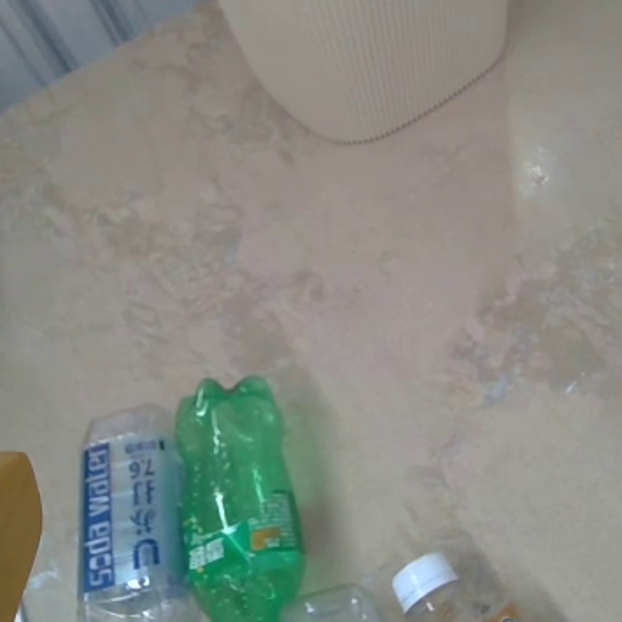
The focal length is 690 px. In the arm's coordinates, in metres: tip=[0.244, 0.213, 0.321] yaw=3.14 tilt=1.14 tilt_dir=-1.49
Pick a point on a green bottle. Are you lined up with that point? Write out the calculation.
Green bottle: pixel (240, 524)
Going straight down, the gripper lands: below the image
Gap right in the image ≈ -0.097 m
Gap up in the image ≈ 0.069 m
Image right, in the arm's axes = (cos(yaw), sin(yaw)) = (cos(3.14), sin(3.14)) = (-1.000, 0.002)
Image up, in the arm's axes = (-sin(yaw), cos(yaw)) = (-0.002, -1.000)
Move = gap right · image right + gap up · image up = -0.097 · (-1.000, 0.002) + 0.069 · (-0.002, -1.000) = (0.097, -0.069) m
Goal = tip + move = (0.244, 0.213) + (0.097, -0.069) = (0.341, 0.144) m
Distance to move = √(0.097² + (-0.069)²) = 0.119 m
Lined up (within 0.02 m)? 0.119 ≥ 0.02, so no
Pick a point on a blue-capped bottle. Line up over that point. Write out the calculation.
Blue-capped bottle: pixel (135, 603)
Going straight down, the gripper lands: below the image
Gap right in the image ≈ -0.150 m
Gap up in the image ≈ 0.035 m
Image right, in the arm's axes = (cos(yaw), sin(yaw)) = (cos(3.14), sin(3.14)) = (-1.000, 0.002)
Image up, in the arm's axes = (-sin(yaw), cos(yaw)) = (-0.002, -1.000)
Move = gap right · image right + gap up · image up = -0.150 · (-1.000, 0.002) + 0.035 · (-0.002, -1.000) = (0.150, -0.035) m
Goal = tip + move = (0.244, 0.213) + (0.150, -0.035) = (0.394, 0.178) m
Distance to move = √(0.150² + (-0.035)²) = 0.154 m
Lined up before the move (within 0.02 m)? 0.154 ≥ 0.02, so no
